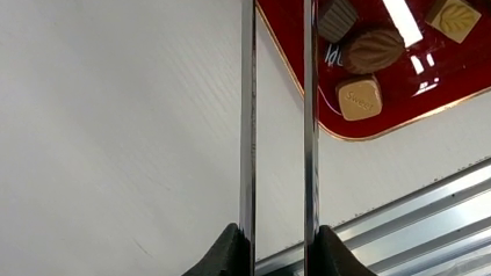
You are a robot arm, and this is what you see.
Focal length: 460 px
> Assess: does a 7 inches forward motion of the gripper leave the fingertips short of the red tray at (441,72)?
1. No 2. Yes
1
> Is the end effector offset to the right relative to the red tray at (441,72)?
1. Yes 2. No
2
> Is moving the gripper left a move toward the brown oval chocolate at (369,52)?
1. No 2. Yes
1
